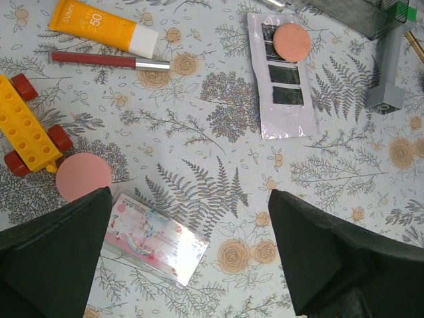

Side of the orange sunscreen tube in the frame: left.
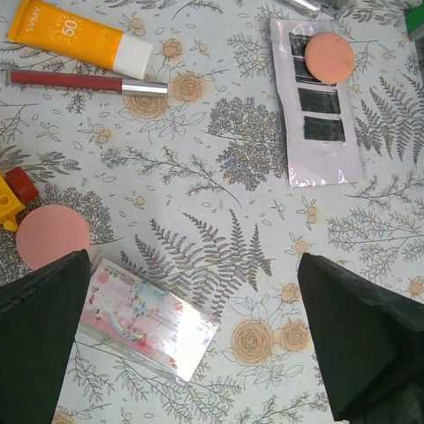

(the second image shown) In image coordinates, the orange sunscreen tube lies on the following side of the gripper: left.
